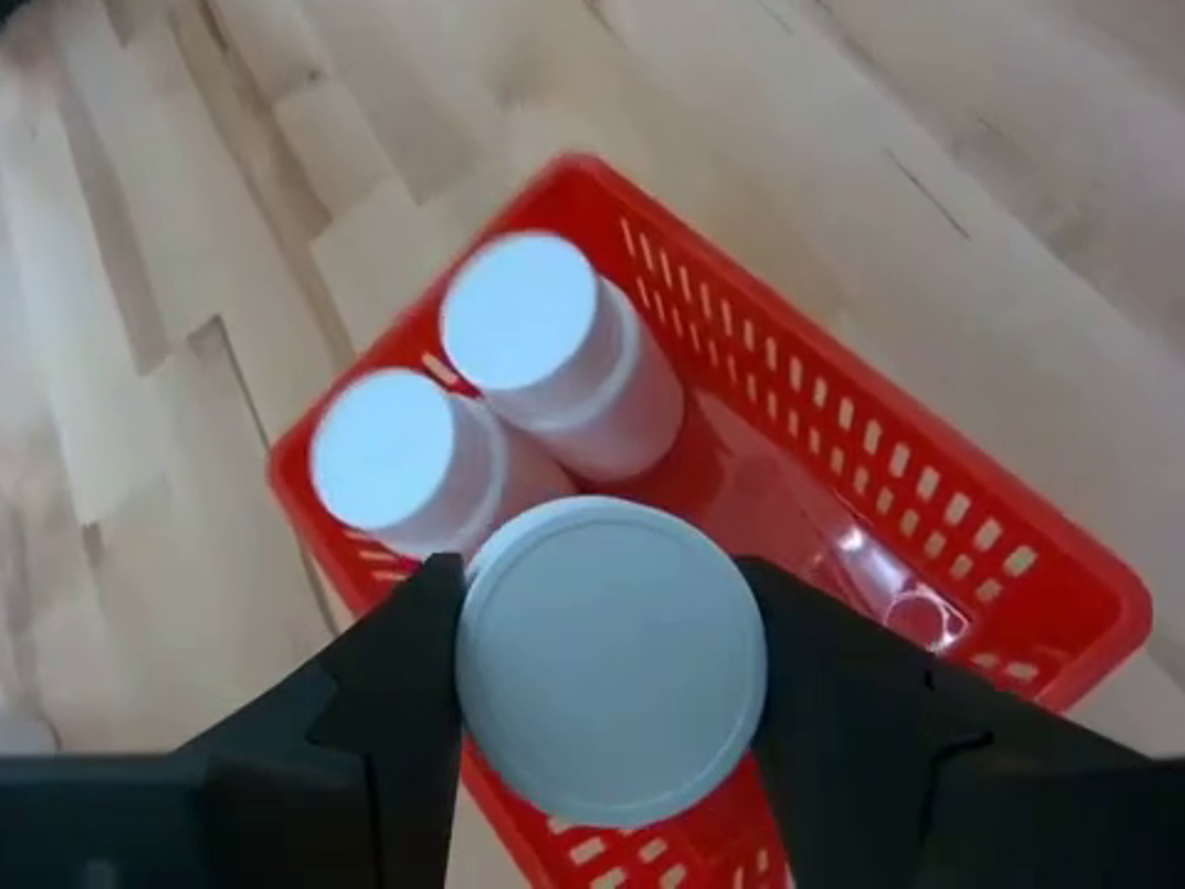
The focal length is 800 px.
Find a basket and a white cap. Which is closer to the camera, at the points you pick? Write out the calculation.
Basket: at (1050, 596), depth ≈ 14.2 cm
White cap: at (611, 650), depth ≈ 8.8 cm
Compare the depths: 8.8 < 14.2
Answer: white cap
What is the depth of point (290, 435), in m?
0.199
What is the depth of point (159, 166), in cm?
34.7
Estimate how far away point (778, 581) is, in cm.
9.5
